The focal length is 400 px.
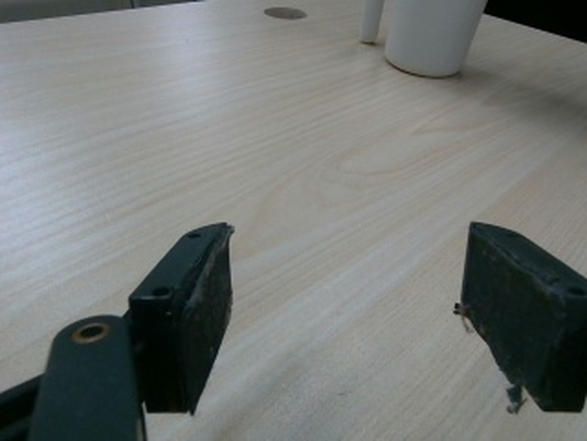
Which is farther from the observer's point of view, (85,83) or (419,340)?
(85,83)

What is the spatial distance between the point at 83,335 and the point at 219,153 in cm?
16.5

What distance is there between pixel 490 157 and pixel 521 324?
192mm

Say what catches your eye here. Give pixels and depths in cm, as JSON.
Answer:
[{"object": "cup", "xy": [433, 33], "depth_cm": 30.7}]

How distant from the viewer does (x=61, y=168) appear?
0.204 metres

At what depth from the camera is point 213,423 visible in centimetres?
11.7

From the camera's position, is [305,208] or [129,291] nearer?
[129,291]

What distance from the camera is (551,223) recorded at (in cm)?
19.6

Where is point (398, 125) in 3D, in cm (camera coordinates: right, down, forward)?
(7.1, -6.3, 26.4)

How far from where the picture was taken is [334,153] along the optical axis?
0.761 feet

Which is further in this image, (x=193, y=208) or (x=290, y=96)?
(x=290, y=96)

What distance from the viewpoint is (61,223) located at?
0.175 meters

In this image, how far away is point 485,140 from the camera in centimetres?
25.6

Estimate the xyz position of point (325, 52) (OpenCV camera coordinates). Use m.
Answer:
(0.029, -0.152, 0.360)

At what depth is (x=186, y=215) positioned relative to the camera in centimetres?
18.3

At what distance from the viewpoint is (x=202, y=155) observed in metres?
0.221

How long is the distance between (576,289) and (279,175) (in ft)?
0.525

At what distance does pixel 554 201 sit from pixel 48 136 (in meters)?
0.281
